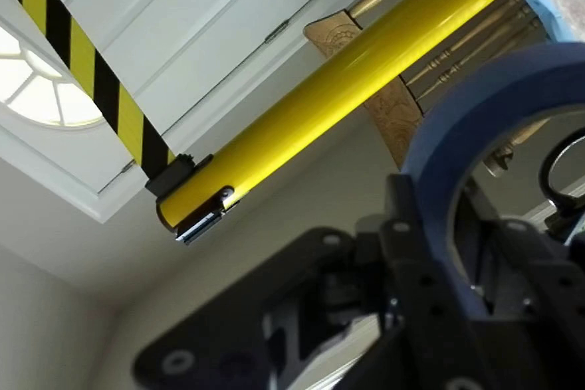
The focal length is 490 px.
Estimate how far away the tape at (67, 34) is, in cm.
62.0
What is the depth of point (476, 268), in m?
0.14
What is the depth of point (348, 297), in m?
0.12
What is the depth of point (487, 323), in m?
0.09
